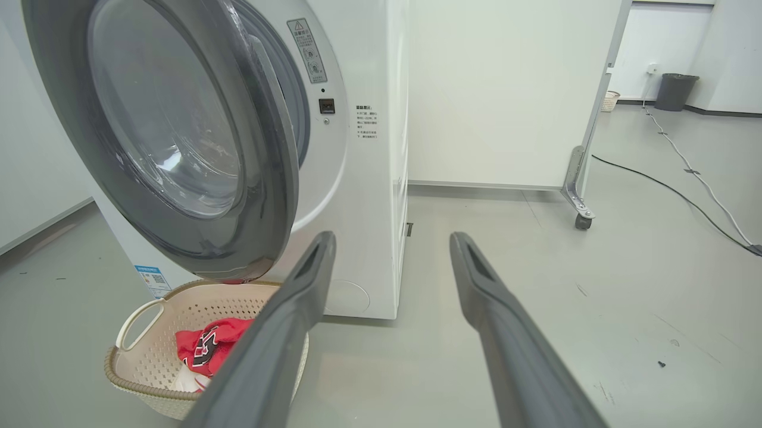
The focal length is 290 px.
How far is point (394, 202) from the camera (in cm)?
49.0
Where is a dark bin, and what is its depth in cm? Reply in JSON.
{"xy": [678, 84], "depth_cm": 230.2}
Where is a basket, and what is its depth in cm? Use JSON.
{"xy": [144, 364], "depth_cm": 47.0}
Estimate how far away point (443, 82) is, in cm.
90.4
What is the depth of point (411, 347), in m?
0.61
